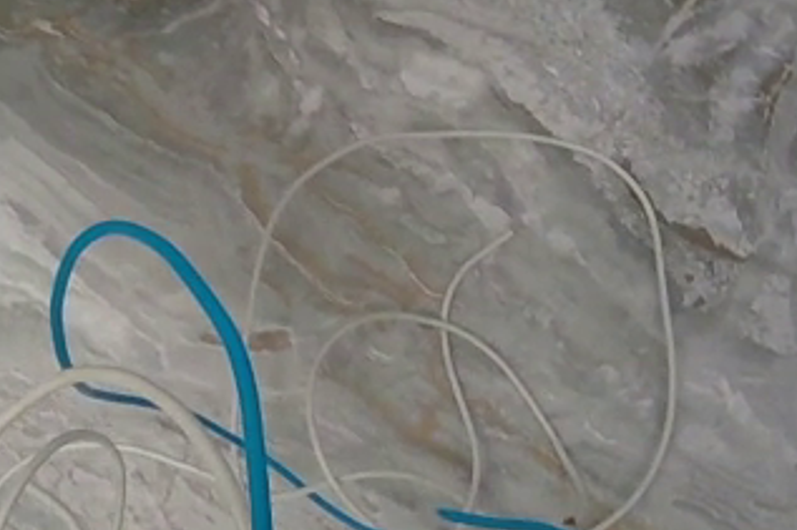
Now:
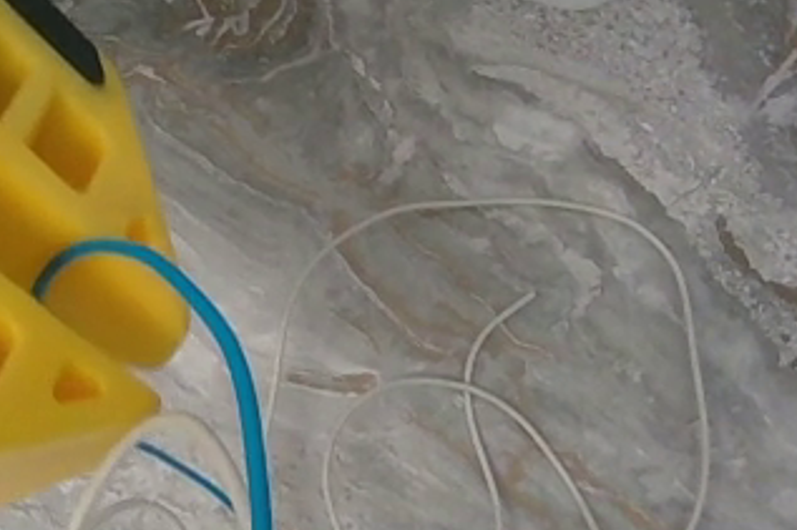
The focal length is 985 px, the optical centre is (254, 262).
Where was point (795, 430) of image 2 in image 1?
[699, 369]
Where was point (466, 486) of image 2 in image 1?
[381, 438]
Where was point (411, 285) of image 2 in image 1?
[321, 238]
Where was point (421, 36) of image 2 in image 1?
out of view
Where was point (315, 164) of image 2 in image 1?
[221, 118]
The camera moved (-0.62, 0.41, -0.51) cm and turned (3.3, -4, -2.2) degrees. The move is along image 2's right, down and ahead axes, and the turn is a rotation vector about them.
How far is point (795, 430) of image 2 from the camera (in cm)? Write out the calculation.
In image 1: (699, 369)
Lens distortion: small
With the camera's turn undone = (699, 369) rotated by (-3.3, 4, 2.2) degrees = (783, 451)
Shift in y = 451 - 430 = 21 px
Pixels from centre = 451 - 262 = 189 px
Depth = (focal length * move down - pixels from centre * move ahead) / shift = (985 * 0.41 - 189 * (-0.51)) / 21 = (403.85 - (-96.39)) / 21 = 500.24 / 21 = 23.8 cm
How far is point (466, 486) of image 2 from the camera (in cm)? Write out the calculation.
In image 1: (381, 438)
Lens distortion: small
With the camera's turn undone = (381, 438) rotated by (-3.3, 4, 2.2) degrees = (446, 506)
Shift in x = 446 - 466 = -20 px
Pixels from centre = 446 - 254 = 192 px
Depth = (focal length * move right - pixels from centre * move ahead) / shift = (985 * (-0.62) - 192 * (-0.51)) / (-20) = (-610.7 - (-97.92)) / (-20) = -512.78 / (-20) = 25.6 cm
